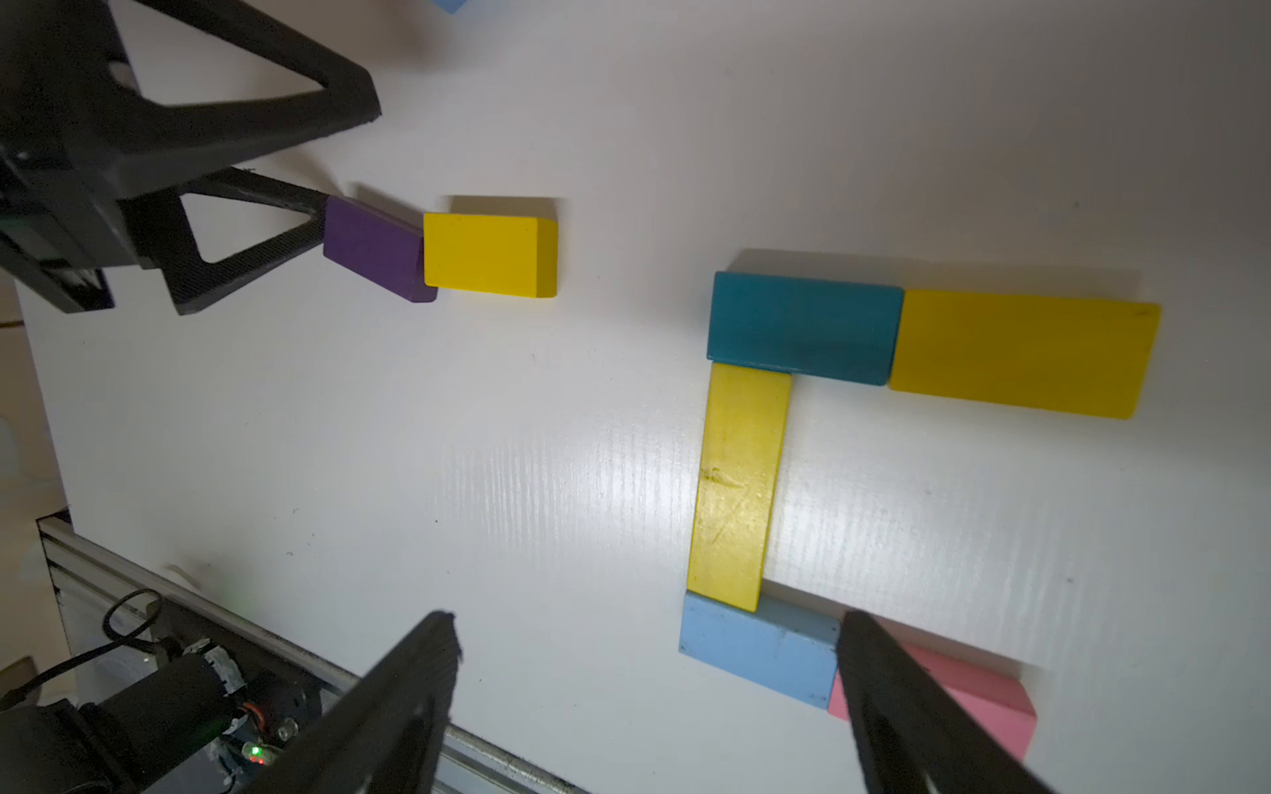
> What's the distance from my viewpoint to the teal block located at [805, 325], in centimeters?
14.8 centimeters
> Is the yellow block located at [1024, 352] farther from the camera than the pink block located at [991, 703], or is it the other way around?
the pink block
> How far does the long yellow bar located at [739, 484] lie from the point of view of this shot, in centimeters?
16.9 centimeters
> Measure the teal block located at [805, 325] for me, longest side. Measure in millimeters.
59 millimeters
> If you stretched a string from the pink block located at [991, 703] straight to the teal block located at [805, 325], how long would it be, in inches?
5.3 inches
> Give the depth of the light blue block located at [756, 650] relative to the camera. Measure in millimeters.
175 millimeters
